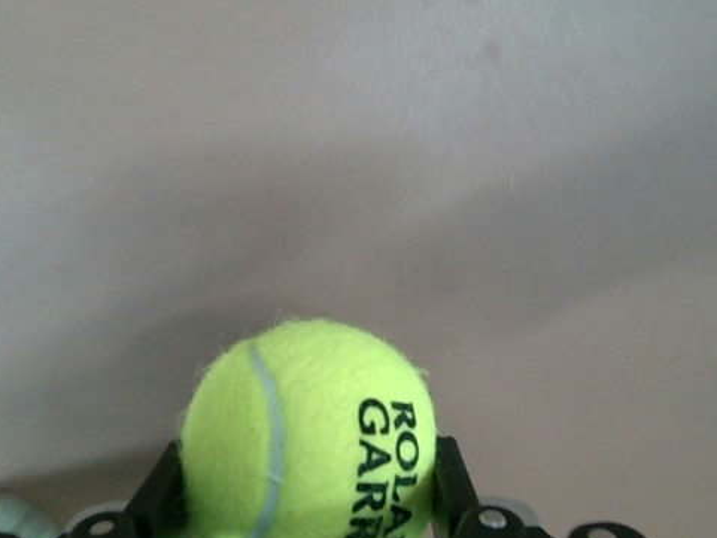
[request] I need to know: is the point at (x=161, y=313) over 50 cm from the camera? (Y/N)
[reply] N
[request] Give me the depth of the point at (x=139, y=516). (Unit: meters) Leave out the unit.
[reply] 0.119
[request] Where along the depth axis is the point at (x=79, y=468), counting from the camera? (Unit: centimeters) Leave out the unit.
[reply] 27.1
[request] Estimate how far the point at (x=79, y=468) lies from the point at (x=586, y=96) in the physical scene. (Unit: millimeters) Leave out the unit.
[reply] 283
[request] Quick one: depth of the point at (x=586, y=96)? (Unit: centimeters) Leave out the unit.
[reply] 23.9
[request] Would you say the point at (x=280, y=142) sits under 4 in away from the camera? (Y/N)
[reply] N
